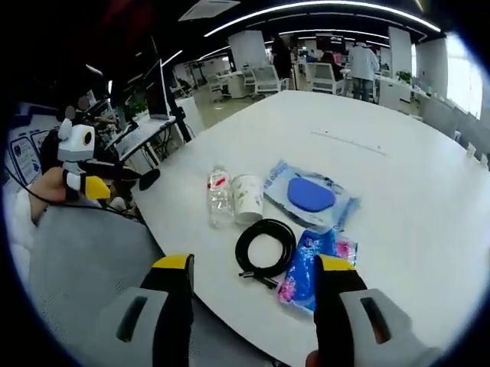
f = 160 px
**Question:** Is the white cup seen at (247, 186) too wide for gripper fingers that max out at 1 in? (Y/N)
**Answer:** Y

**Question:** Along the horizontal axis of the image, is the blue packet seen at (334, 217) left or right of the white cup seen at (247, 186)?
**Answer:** right

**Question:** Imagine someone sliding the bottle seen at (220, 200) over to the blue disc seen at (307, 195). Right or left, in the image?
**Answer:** right

